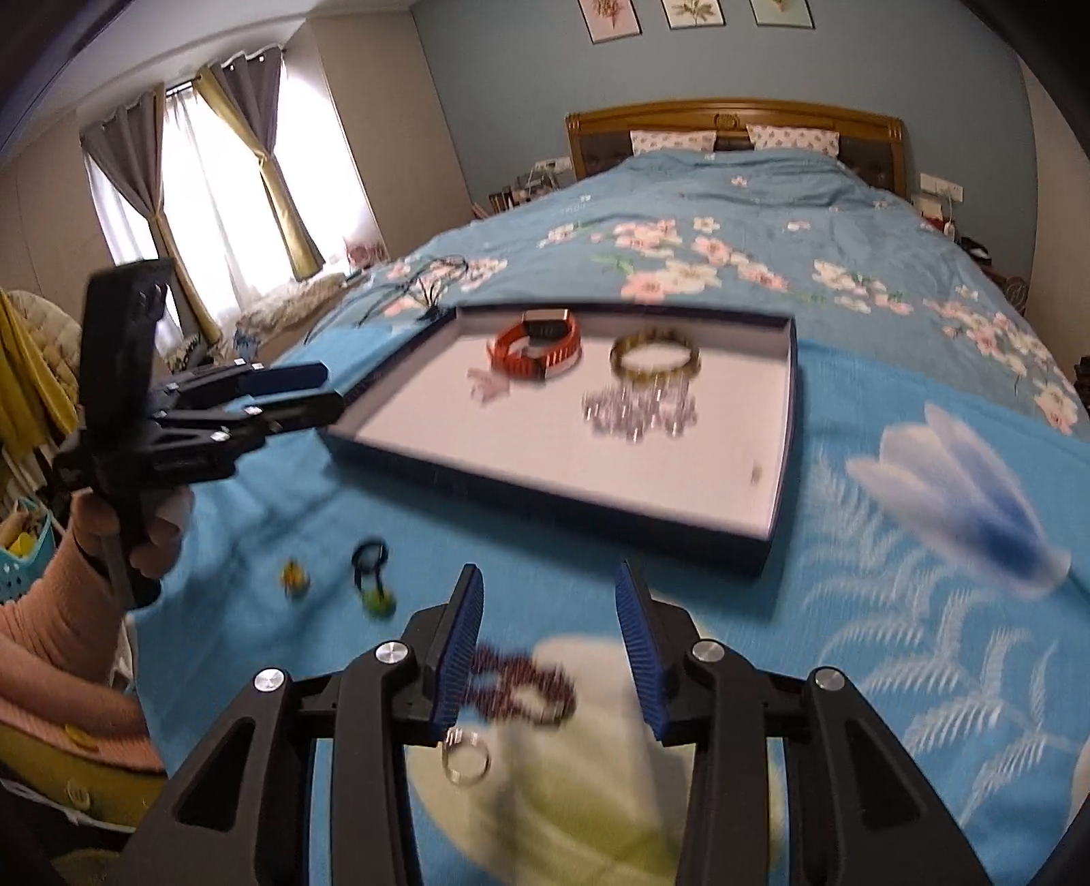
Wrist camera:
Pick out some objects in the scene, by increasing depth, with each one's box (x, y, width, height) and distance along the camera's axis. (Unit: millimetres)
silver ring: [441, 727, 49, 60]; 133 mm
brown bead bracelet: [463, 645, 113, 82]; 141 mm
white shallow box: [324, 302, 473, 272]; 187 mm
yellow hair clip: [280, 559, 30, 38]; 199 mm
black hair tie: [352, 537, 44, 80]; 209 mm
red smart watch: [488, 309, 93, 71]; 327 mm
white patterned pillow: [630, 130, 87, 25]; 1548 mm

